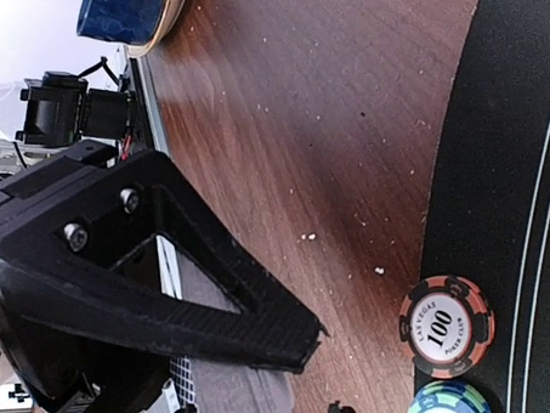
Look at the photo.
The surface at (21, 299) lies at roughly 85 mm from the camera.
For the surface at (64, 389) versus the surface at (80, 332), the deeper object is the surface at (64, 389).
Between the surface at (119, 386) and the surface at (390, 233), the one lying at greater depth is the surface at (390, 233).
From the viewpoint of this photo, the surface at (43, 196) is 101 mm away.
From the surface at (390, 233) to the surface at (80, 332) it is 137 mm.
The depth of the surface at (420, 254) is 168 mm.
